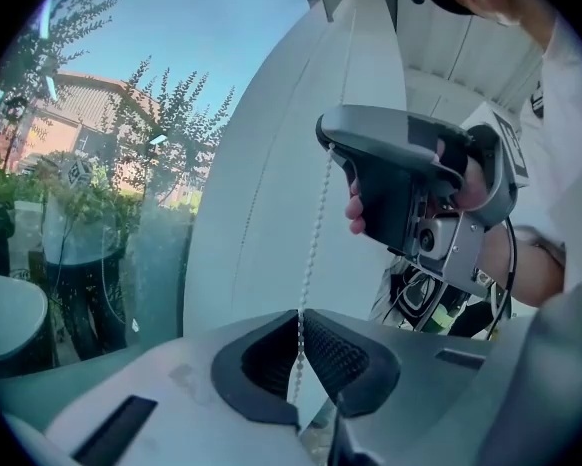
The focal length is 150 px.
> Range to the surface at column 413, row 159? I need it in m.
0.067 metres.
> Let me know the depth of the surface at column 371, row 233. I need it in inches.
4.6 inches.
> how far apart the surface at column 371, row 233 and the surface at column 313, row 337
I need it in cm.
9.2 centimetres.
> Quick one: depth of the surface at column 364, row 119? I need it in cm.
7.1 centimetres.
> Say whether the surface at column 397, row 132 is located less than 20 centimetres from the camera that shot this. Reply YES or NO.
YES.
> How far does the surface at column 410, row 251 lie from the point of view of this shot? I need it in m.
0.106 metres.
